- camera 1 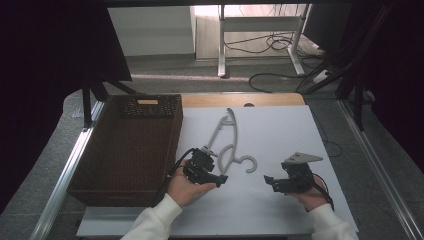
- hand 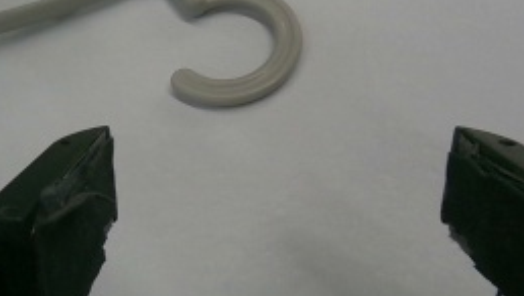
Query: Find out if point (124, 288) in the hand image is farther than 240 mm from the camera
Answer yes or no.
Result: No
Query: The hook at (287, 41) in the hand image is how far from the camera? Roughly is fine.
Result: 192 mm
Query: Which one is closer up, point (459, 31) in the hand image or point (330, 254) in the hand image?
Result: Point (330, 254) in the hand image
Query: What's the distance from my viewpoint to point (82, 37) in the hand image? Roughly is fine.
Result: 203 mm
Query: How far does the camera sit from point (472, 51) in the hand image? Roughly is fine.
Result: 189 mm
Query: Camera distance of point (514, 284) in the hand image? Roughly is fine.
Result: 80 mm
